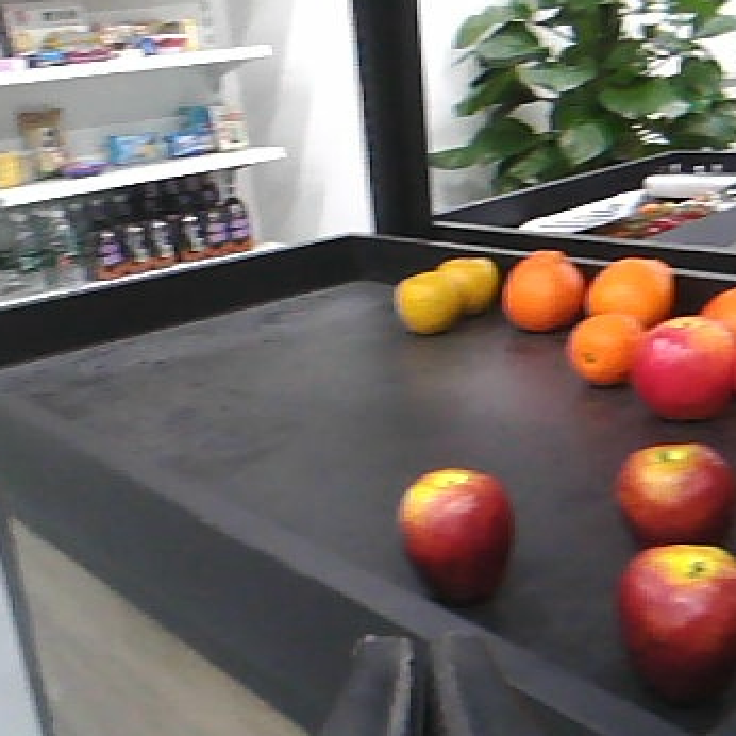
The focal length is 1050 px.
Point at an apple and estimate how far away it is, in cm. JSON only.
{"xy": [688, 596], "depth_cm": 54.5}
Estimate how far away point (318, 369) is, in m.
1.233
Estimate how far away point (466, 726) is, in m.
0.094
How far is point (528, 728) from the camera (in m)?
0.094
